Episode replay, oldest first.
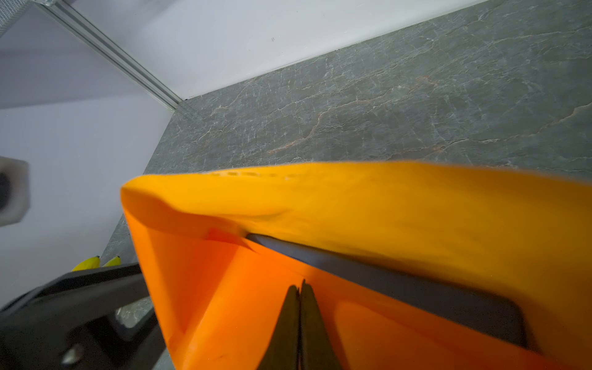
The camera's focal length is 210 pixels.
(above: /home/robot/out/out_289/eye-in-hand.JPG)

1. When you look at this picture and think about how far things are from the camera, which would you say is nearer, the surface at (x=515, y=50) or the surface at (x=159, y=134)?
surface at (x=515, y=50)
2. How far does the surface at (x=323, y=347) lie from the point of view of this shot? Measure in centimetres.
6.1
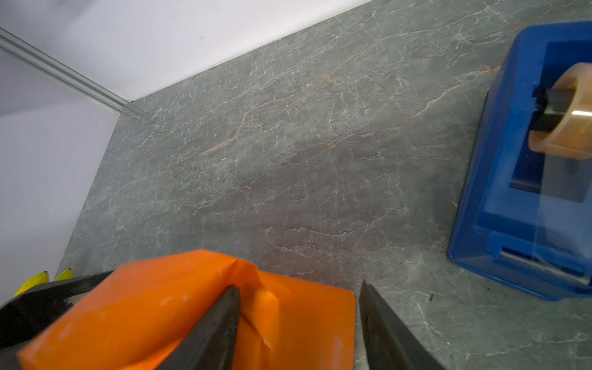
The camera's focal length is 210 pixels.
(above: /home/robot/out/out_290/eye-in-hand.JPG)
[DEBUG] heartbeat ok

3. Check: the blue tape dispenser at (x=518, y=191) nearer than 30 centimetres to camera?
Yes
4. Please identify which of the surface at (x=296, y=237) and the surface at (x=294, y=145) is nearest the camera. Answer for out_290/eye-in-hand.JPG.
surface at (x=296, y=237)
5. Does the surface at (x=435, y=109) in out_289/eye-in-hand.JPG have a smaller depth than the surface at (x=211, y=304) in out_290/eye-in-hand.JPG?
No
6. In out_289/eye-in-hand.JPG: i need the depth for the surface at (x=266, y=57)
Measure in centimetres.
45.2
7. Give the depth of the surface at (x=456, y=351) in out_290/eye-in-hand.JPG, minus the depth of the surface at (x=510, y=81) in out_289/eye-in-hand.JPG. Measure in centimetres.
-6.7
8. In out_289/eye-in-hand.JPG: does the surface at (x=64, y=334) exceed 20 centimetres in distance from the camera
No
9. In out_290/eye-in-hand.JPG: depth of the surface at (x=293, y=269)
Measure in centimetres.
22.4
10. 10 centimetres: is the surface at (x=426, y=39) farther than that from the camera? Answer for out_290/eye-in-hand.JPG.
Yes
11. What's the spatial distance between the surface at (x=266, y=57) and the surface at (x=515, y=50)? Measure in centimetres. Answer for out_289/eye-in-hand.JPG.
40.0
